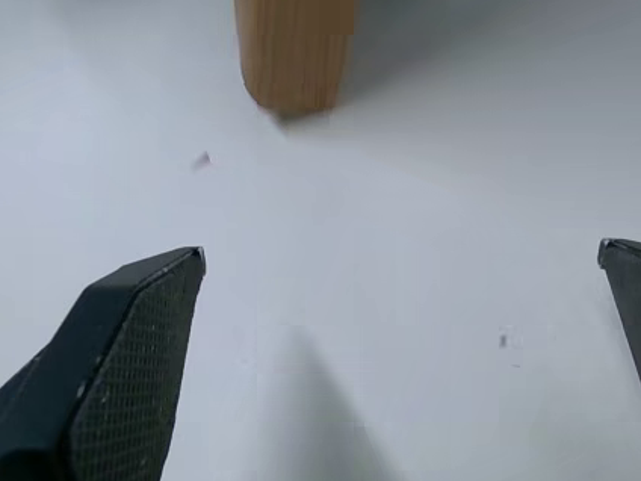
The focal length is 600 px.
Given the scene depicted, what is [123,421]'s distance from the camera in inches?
2.75

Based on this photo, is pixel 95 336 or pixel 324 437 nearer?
pixel 95 336

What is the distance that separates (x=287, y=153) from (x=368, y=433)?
3.42 inches

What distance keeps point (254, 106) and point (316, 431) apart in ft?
0.35

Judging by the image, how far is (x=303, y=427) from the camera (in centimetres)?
12.8

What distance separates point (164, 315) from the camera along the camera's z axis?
8.3 centimetres

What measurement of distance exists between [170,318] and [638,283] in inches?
2.77

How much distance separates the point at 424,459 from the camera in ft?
0.40

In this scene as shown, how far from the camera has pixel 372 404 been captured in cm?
12.9

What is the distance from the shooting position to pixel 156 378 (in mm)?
80

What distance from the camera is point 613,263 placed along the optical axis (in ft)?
0.32

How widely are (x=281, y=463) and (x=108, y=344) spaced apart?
6.8cm

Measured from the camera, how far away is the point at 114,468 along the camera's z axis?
0.07 meters

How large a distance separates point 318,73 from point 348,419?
0.318 ft

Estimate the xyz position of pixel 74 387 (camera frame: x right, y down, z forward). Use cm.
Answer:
(-2.5, 1.5, 6.2)

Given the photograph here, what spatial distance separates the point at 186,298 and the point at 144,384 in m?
0.02

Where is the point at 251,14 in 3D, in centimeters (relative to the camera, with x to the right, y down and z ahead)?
(-1.9, -6.1, 15.8)

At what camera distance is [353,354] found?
0.14 metres

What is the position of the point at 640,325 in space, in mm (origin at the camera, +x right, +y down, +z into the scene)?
(49, 13, 90)

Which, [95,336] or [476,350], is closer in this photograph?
[95,336]
